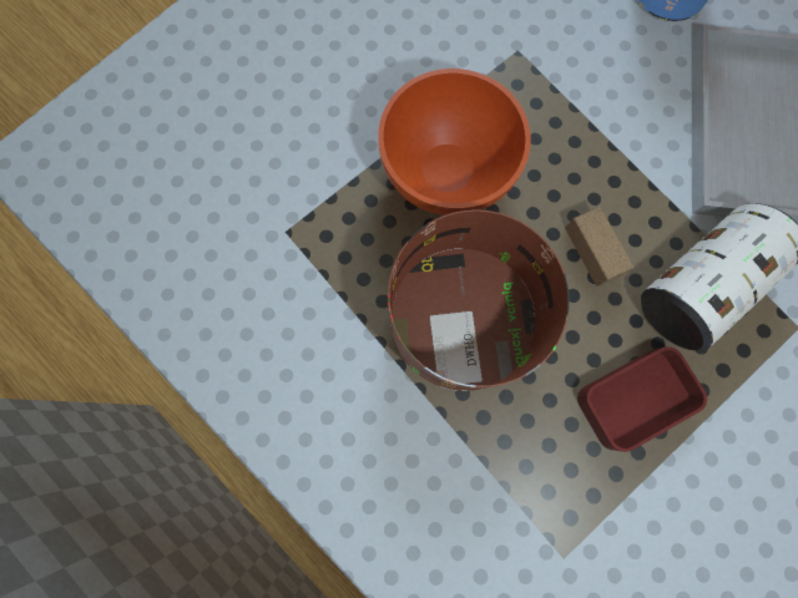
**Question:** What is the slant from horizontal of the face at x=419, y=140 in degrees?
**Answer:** 38

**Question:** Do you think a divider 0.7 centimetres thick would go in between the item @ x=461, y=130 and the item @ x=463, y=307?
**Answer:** Yes.

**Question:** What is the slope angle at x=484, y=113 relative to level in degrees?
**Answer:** 59

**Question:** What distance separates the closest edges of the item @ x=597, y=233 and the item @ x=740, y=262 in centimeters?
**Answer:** 1.9

